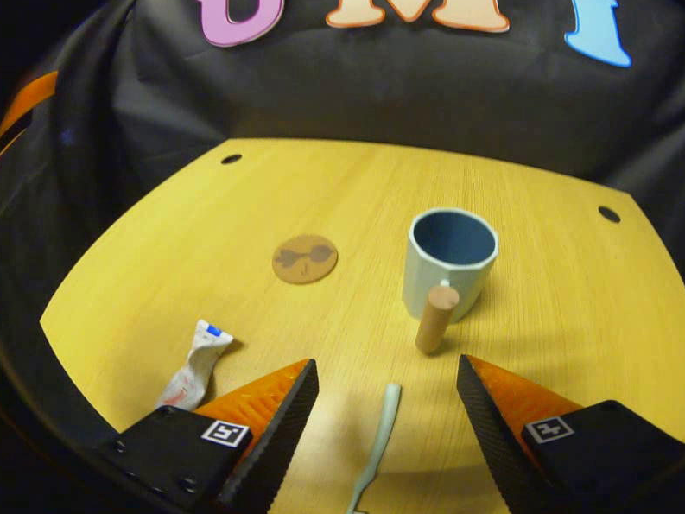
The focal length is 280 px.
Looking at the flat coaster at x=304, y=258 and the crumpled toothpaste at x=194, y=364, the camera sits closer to the crumpled toothpaste.
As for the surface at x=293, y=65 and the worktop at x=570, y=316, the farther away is the surface at x=293, y=65.
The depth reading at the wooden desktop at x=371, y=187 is 490 mm.
